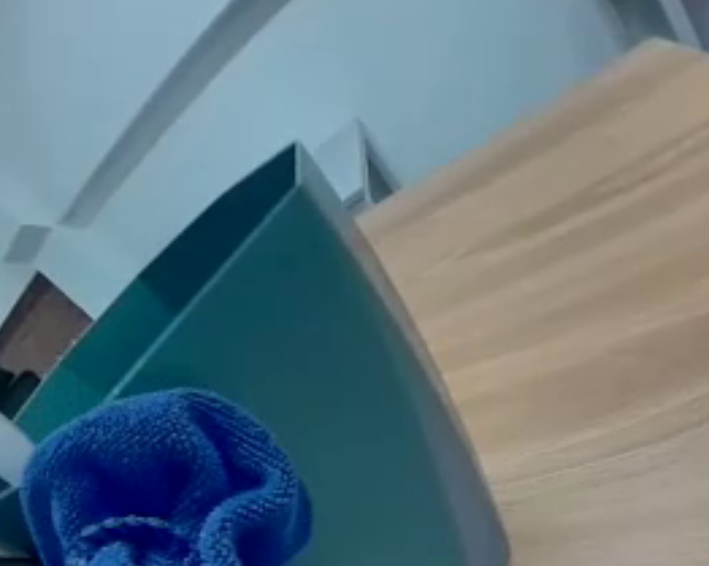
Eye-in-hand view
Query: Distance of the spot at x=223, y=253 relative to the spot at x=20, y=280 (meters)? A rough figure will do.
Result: approx. 3.24 meters
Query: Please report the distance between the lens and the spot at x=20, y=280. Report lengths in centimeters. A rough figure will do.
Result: approx. 245 centimeters
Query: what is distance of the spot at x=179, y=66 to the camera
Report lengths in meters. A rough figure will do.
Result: approx. 1.82 meters
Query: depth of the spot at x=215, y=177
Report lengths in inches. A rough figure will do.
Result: approx. 86 inches
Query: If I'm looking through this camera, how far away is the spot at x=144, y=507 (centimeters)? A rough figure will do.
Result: approx. 8 centimeters
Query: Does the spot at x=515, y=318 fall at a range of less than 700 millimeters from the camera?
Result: yes
